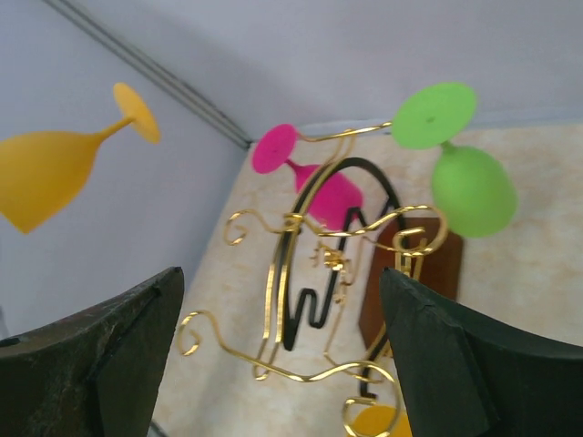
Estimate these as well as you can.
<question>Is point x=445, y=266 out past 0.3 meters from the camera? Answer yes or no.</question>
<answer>Yes</answer>
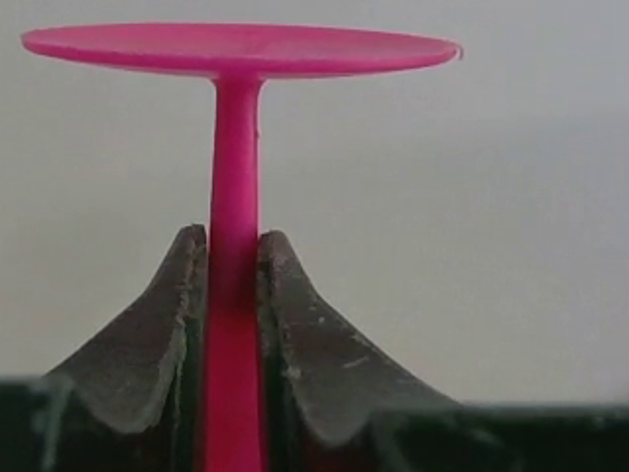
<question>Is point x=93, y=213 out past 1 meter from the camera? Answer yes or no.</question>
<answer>No</answer>
